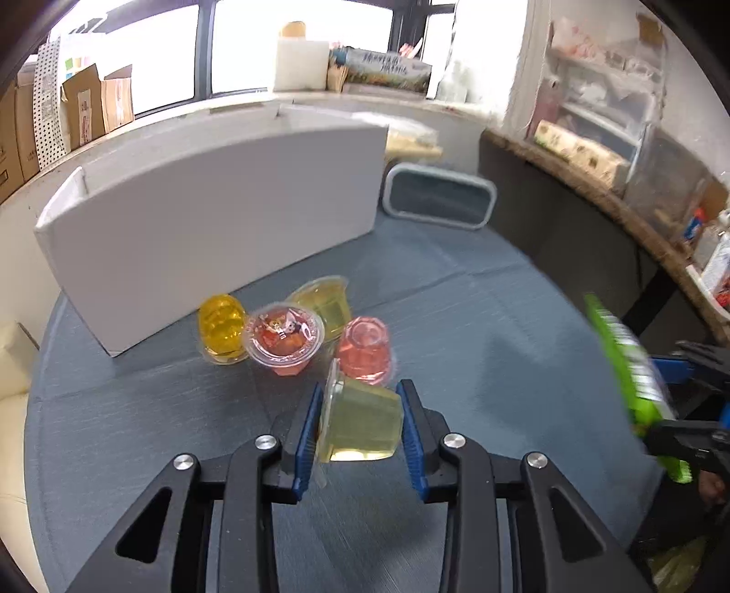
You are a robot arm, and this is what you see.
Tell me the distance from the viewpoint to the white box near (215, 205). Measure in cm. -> About 15.7 centimetres from the camera.
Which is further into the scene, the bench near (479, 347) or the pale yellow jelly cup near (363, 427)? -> The bench is the farther one.
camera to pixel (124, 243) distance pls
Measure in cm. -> 12.2 centimetres.
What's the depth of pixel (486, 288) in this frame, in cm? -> I'd say 25.5 centimetres.
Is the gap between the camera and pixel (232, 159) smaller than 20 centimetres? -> Yes.
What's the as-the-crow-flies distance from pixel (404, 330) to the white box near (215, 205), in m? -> About 0.162 metres.
